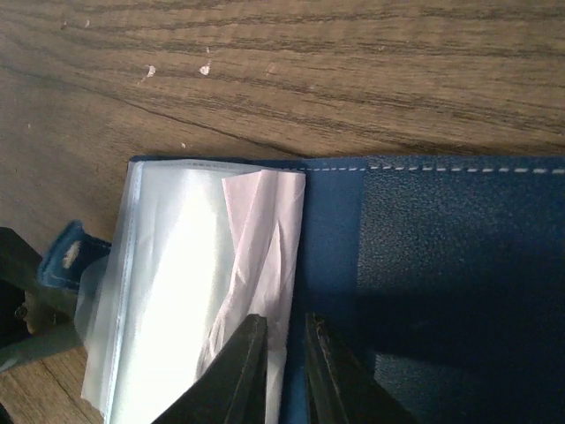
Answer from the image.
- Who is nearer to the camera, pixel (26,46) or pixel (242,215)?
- Pixel (242,215).
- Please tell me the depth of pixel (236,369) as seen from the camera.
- Around 2.5 in.
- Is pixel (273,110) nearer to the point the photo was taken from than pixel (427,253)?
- No.
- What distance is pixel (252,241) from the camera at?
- Around 3.6 in.
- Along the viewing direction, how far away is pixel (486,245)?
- Around 2.9 in.
